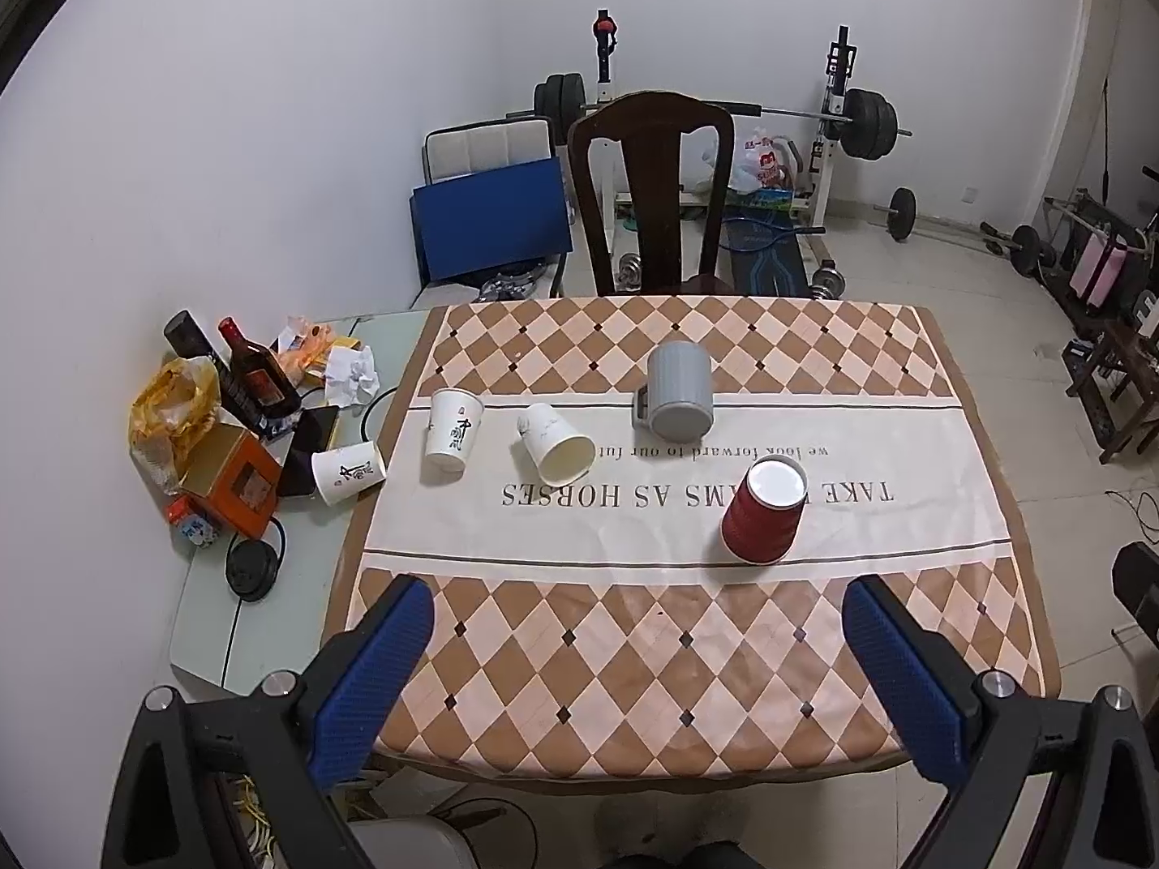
1. Which way would you flick the bottle located at (255, 367), left or right from the camera's view, to widen its gap to the red paper cup located at (759, 524)?
A: right
B: left
B
2. If a vertical line is drawn on the image halfway between the bottle located at (255, 367) and the grey mug, is the bottle located at (255, 367) to its left or right?
A: right
B: left
B
